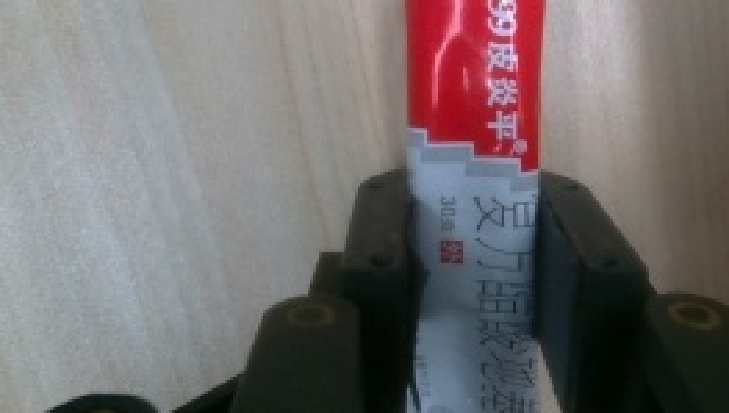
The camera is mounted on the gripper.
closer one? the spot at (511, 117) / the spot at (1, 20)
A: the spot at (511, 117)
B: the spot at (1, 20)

A

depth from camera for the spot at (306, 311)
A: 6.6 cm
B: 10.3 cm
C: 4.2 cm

A

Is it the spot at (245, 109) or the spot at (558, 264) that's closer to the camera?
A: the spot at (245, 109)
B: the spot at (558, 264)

B

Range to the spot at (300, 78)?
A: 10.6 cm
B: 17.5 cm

A

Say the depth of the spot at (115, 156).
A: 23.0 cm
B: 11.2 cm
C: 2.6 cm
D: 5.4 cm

B

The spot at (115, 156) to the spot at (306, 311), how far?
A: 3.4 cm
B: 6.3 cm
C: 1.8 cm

B

